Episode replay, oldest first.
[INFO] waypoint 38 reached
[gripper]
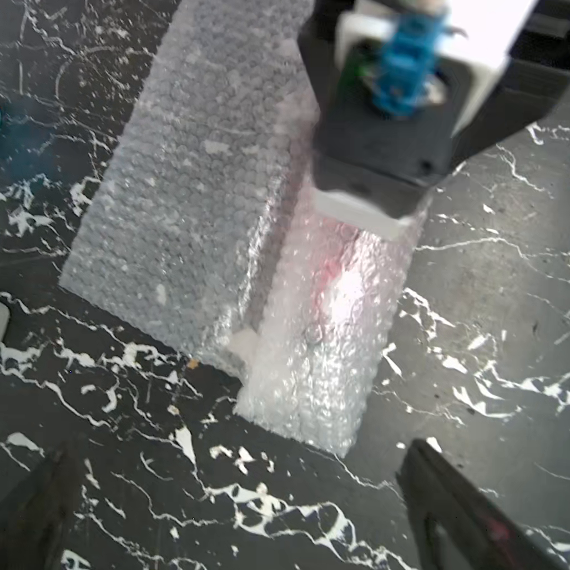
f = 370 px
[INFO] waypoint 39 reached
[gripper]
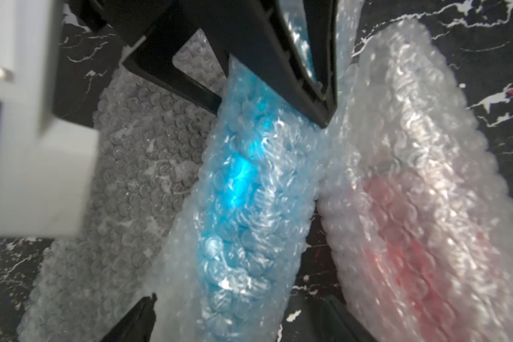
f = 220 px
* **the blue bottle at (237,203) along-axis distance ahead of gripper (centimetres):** 2.1
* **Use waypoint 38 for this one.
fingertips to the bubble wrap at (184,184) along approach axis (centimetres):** 21.7
